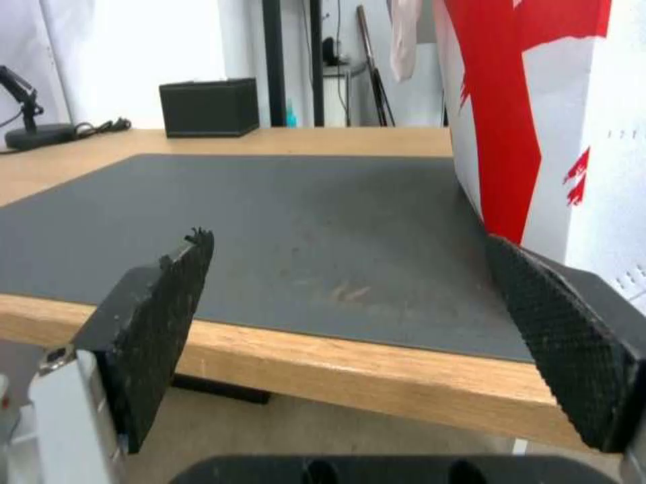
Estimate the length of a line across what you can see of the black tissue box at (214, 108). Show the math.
Physical size ≈ 22.6 cm
Opposite edges: (163, 112), (257, 106)
Size in pixels = √((257 - 163)² + (112 - 106)²) = 94 px
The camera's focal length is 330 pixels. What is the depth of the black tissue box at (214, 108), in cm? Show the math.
Depth = focal length · physical size / size in pixels = 330 · 22.6 / 94 = 79.3 cm
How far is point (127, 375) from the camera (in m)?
0.074
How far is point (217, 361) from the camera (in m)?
0.234
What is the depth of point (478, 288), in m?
0.263
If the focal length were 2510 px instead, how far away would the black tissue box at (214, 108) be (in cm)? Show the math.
Depth = focal length · physical size / size in pixels = 2510 · 22.6 / 94 = 603.5 cm
